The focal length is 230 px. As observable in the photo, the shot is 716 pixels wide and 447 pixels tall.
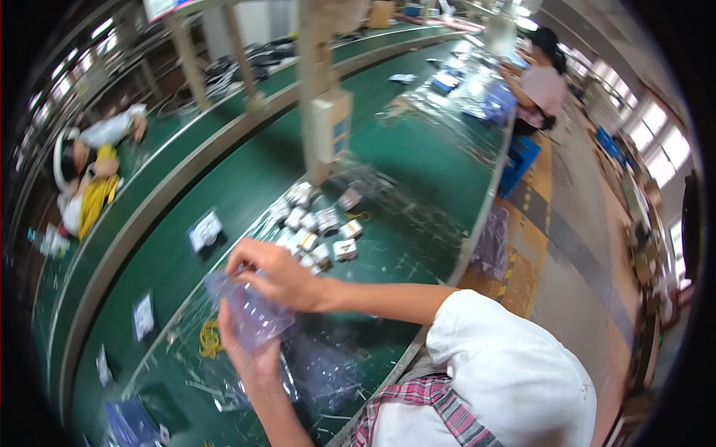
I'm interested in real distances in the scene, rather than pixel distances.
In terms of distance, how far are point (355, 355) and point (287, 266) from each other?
23.2cm

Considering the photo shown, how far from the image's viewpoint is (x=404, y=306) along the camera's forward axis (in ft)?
0.985

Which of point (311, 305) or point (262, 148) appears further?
point (262, 148)

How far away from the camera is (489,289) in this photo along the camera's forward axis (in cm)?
117.0

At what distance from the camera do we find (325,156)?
391 mm

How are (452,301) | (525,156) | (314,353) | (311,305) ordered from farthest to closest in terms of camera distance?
1. (525,156)
2. (314,353)
3. (452,301)
4. (311,305)

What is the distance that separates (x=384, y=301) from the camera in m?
0.295

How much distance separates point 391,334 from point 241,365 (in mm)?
340

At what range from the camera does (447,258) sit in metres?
0.460

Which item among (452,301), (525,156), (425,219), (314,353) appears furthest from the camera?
(525,156)

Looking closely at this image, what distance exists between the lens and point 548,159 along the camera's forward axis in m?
1.613

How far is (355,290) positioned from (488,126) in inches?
32.39

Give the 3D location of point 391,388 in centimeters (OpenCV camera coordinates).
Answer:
(5.2, 20.9, 24.1)

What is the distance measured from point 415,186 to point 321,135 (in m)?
0.277

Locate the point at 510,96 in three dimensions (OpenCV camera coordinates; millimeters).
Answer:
(688, -571, 693)

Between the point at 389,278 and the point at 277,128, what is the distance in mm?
503

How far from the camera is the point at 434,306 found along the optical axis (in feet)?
1.032

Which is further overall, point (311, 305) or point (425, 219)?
point (425, 219)

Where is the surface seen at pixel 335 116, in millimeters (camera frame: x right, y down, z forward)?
(-23, -164, 309)

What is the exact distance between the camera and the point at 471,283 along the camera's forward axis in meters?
1.153

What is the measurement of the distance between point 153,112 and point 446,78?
1.372m

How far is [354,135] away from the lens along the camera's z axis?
1.935ft
